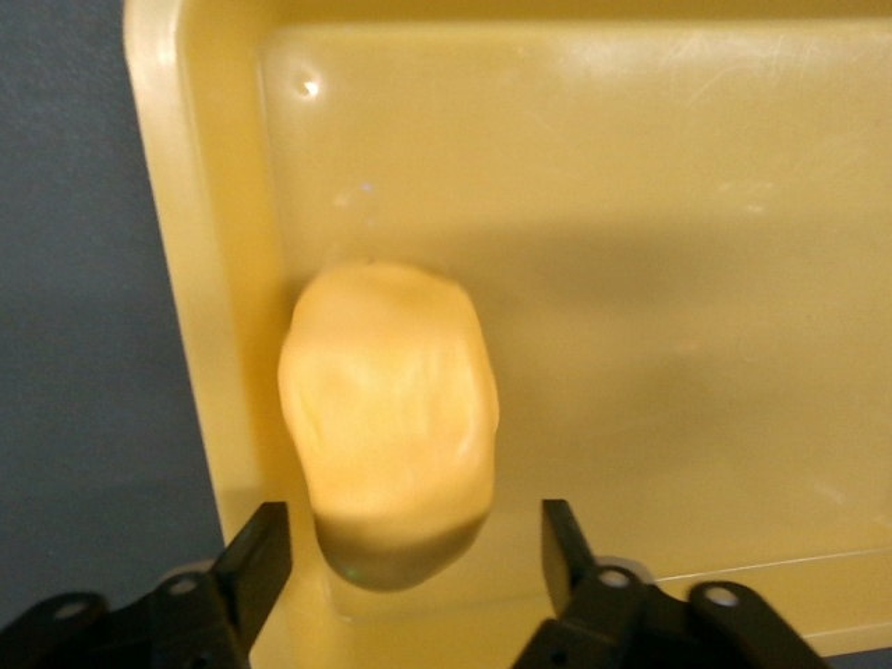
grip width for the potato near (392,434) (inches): 2.3
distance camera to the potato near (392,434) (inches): 5.8
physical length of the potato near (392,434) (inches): 3.8
